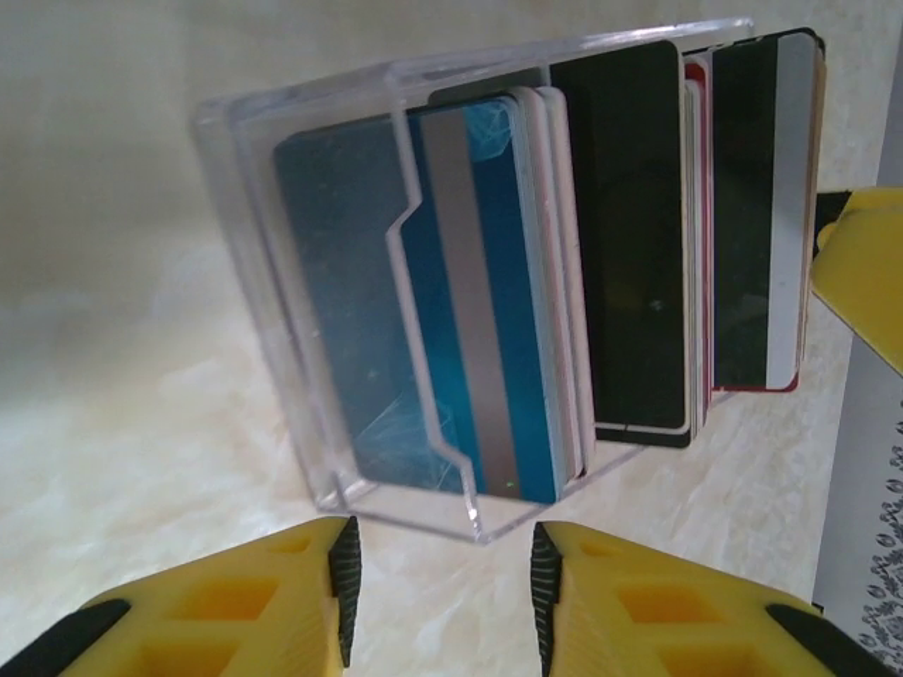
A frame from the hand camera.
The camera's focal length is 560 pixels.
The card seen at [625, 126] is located 0.085 metres from the end effector's fingertips.
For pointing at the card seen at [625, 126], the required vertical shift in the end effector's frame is up.
